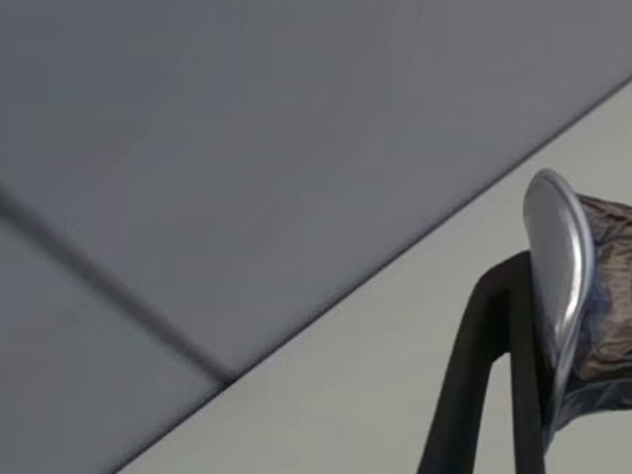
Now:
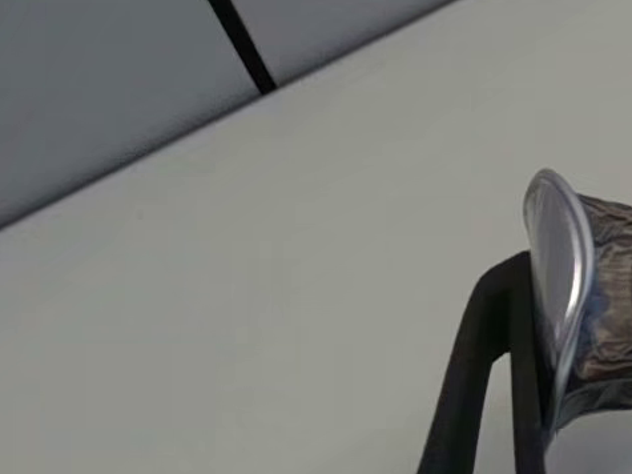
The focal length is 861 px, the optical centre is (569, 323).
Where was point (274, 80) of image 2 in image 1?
[233, 372]
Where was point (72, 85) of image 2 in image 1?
[100, 415]
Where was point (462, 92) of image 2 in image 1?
[354, 361]
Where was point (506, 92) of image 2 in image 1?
[383, 355]
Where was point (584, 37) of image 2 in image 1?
[433, 306]
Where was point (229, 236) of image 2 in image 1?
out of view
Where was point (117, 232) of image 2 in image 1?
out of view
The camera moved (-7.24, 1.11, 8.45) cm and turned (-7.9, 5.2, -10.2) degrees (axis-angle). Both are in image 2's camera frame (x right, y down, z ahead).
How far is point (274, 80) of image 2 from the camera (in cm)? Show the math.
Same point in image 1: (233, 372)
Lens distortion: small
Corrected for the turn = (233, 372) rotated by (7.9, -5.2, 10.2) degrees = (144, 183)
Disparity in x = 144 − 274 = -130 px
Pixels from centre = 144 − 569 = -425 px
Depth = (focal length × move right − pixels from centre × move ahead) ÷ disparity = (861 × (-7.24) − (-425) × 8.45) ÷ (-130) = (-6233.64 − (-3591.25)) ÷ (-130) = -2642.39 ÷ (-130) = 20.3 cm
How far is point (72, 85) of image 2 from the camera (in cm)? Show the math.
Same point in image 1: (100, 415)
Lens distortion: small
Corrected for the turn = (100, 415) rotated by (7.9, -5.2, 10.2) degrees = (-6, 202)
Disparity in y = 202 − 85 = 117 px
Pixels from centre = 202 − 323 = -121 px
Depth = (focal length × move down − pixels from centre × move ahead) ÷ disparity = (861 × 1.11 − (-121) × 8.45) ÷ 117 = (955.71 − (-1022.45)) ÷ 117 = 1978.16 ÷ 117 = 16.9 cm
